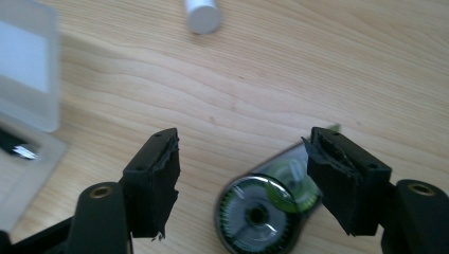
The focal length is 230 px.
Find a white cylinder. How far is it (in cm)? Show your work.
Pixel: (203, 14)
Opposite edges: (186, 16), (220, 16)
Span in pixels = 220 − 186 = 34 px
Real span ≈ 2.6 cm
Depth = focal length × real span ÷ span in pixels = 230 × 2.6 ÷ 34 = 17.6 cm
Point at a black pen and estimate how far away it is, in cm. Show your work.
Pixel: (14, 145)
Opposite edges: (12, 155), (20, 139)
Span in pixels = √((20 − 12)² + (155 − 139)²) = 18 px
Real span ≈ 1.1 cm
Depth = focal length × real span ÷ span in pixels = 230 × 1.1 ÷ 18 = 14.1 cm
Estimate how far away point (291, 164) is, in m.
0.138
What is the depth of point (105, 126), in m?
0.163
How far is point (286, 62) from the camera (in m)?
0.182
